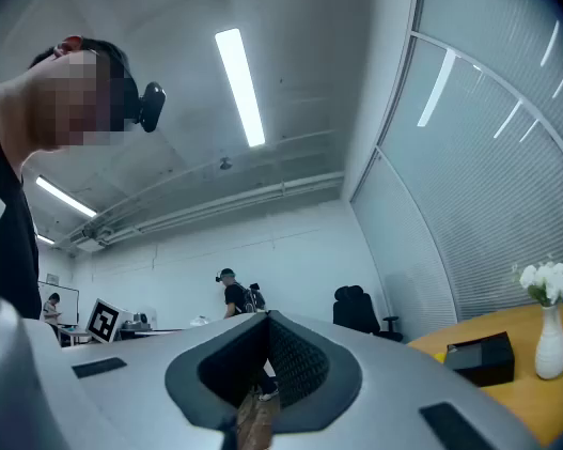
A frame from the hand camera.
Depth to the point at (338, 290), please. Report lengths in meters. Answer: about 1.93 m
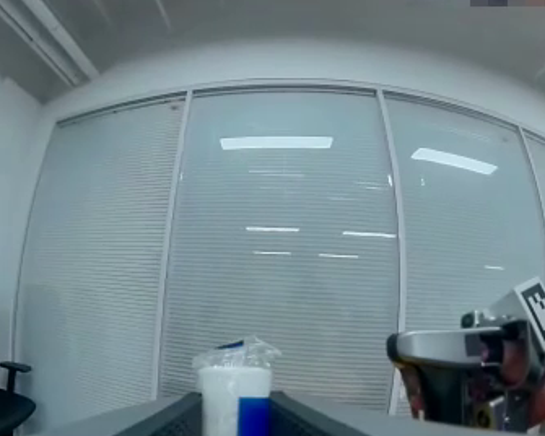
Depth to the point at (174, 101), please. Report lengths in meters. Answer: about 1.41 m
